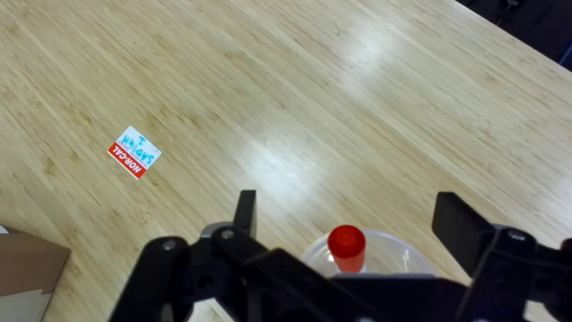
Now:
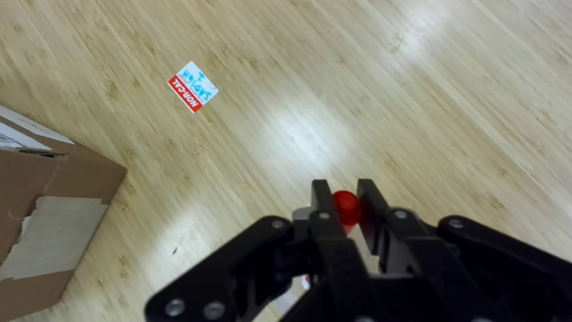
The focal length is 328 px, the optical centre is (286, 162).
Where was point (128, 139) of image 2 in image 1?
[70, 217]
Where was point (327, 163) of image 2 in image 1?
[281, 212]
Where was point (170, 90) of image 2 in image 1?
[110, 158]
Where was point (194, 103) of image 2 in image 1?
[137, 169]
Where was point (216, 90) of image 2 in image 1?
[159, 152]
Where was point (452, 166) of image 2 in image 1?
[407, 197]
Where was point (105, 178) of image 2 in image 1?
[44, 265]
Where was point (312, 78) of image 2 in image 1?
[255, 127]
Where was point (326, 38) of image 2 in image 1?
[264, 86]
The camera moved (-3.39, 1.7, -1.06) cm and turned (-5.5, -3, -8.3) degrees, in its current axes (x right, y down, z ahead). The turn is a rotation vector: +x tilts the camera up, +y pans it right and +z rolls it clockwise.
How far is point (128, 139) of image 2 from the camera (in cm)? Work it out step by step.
Match in image 1: (70, 217)
Lens distortion: small
Corrected for the turn = (70, 217) rotated by (5.5, 3, 8.3) degrees = (92, 155)
Parallax in x = 92 − 128 = -36 px
Pixels from centre = 92 − 286 = -194 px
Depth = (focal length × move right − pixels from centre × move ahead) ÷ parallax = (328 × (-3.39) − (-194) × (-1.06)) ÷ (-36) = (-1111.92 − 205.64) ÷ (-36) = -1317.56 ÷ (-36) = 36.6 cm
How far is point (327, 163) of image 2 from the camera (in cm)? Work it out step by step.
Match in image 1: (281, 212)
Lens distortion: small
Corrected for the turn = (281, 212) rotated by (5.5, 3, 8.3) degrees = (293, 180)
Parallax in x = 293 − 327 = -34 px
Pixels from centre = 293 − 286 = 7 px
Depth = (focal length × move right − pixels from centre × move ahead) ÷ parallax = (328 × (-3.39) − 7 × (-1.06)) ÷ (-34) = (-1111.92 − (-7.42)) ÷ (-34) = -1104.5 ÷ (-34) = 32.5 cm
